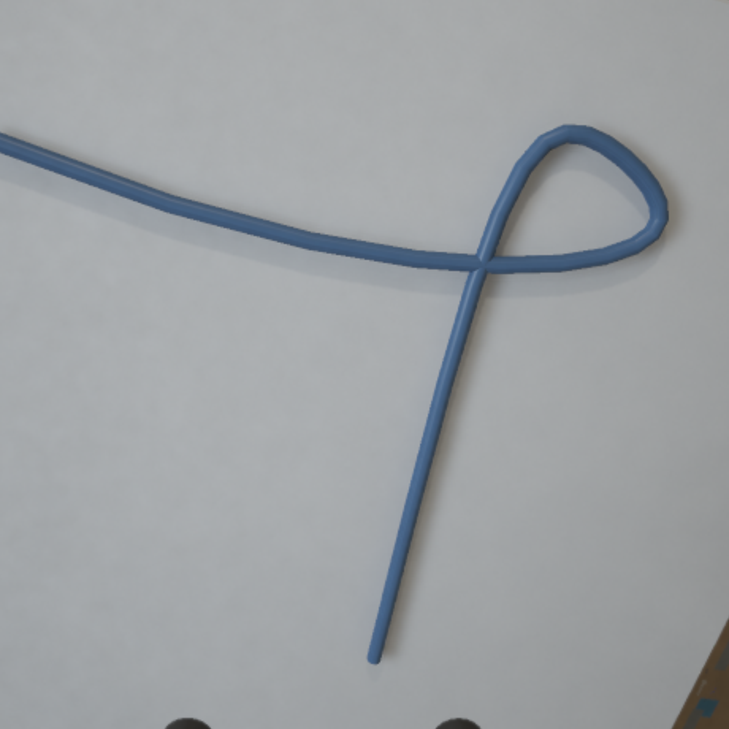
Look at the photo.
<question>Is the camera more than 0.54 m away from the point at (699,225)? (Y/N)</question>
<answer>N</answer>
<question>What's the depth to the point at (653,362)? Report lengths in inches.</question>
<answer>~11.7 in</answer>
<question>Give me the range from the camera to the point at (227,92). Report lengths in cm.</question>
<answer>~24.5 cm</answer>
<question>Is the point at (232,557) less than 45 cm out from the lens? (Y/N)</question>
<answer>Y</answer>
